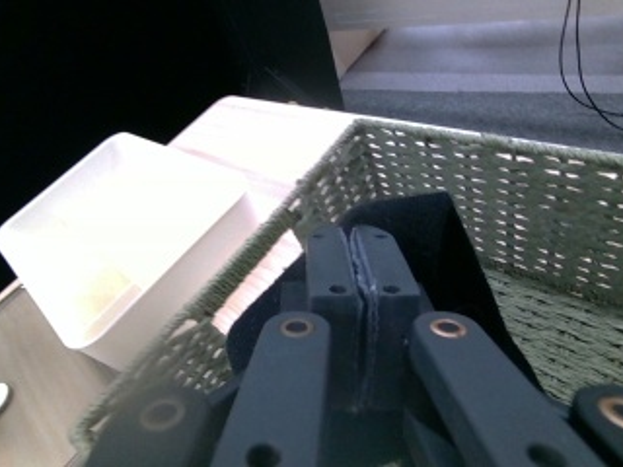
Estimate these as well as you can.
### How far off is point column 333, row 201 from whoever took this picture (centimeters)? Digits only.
30.4

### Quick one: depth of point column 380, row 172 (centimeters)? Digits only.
32.6

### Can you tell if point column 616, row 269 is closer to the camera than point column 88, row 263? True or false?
true

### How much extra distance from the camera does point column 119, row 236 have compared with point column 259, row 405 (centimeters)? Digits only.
41.8

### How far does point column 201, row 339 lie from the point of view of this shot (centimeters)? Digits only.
25.1

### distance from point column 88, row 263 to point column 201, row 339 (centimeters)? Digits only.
27.3

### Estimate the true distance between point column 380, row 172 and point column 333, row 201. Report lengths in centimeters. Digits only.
4.9

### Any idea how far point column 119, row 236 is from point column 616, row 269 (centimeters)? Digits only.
45.6

